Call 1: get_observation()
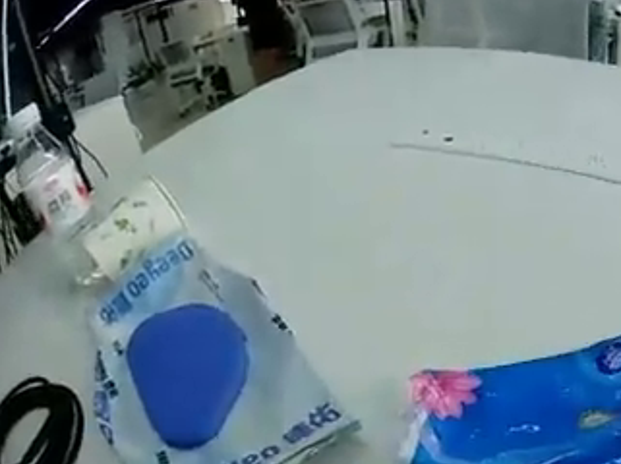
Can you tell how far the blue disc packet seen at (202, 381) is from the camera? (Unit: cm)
20.6cm
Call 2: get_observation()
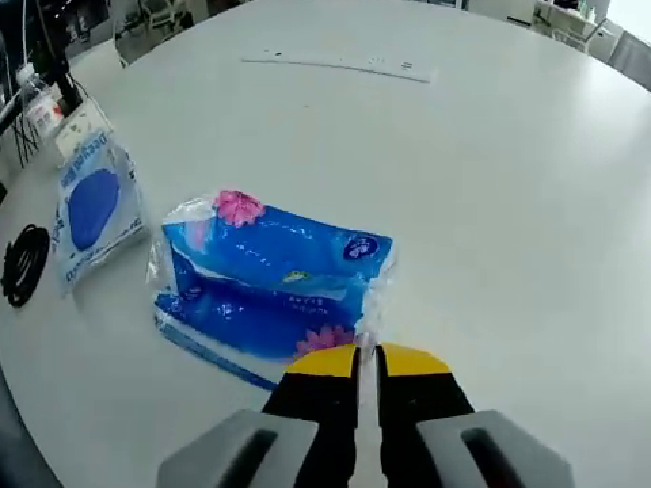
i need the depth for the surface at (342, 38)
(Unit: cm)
39.4cm
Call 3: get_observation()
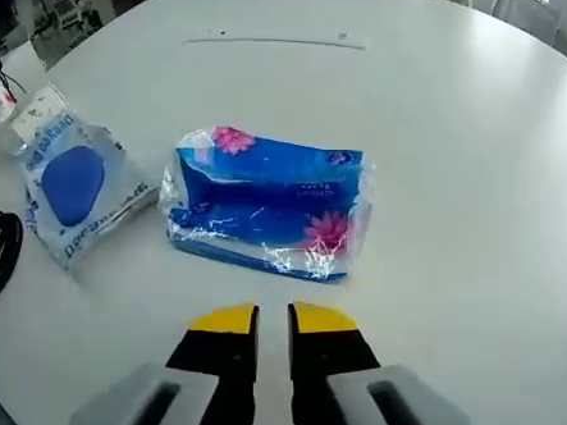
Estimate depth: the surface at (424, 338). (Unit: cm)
13.9cm
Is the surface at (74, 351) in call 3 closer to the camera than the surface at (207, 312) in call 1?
yep
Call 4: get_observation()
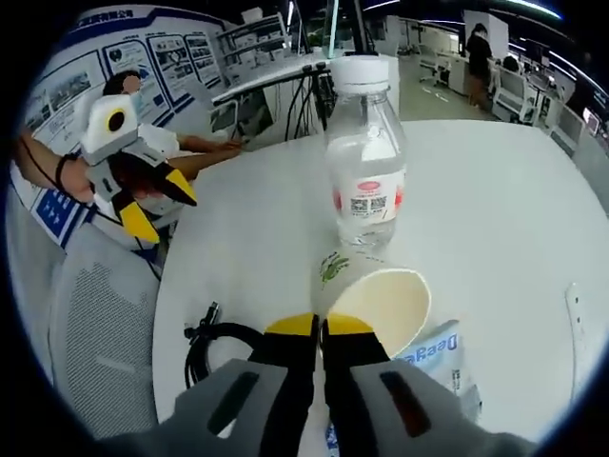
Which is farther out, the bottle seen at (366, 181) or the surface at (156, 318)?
the surface at (156, 318)
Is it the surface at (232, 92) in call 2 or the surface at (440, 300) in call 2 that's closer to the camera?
the surface at (440, 300) in call 2
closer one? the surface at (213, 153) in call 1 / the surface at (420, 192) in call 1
the surface at (420, 192) in call 1
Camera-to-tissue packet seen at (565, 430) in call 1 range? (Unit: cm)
13.0cm
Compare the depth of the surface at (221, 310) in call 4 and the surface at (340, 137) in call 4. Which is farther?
the surface at (221, 310) in call 4
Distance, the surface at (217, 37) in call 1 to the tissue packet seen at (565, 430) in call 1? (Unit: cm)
453.0cm
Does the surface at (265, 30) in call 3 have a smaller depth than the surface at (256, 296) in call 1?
nope
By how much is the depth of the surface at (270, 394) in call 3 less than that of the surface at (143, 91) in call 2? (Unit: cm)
25.1cm
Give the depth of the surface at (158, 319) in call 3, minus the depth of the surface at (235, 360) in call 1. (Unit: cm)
-5.9cm
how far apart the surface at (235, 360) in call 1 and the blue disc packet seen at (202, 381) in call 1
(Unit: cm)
2.2cm
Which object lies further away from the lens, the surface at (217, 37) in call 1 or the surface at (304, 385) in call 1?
the surface at (217, 37) in call 1
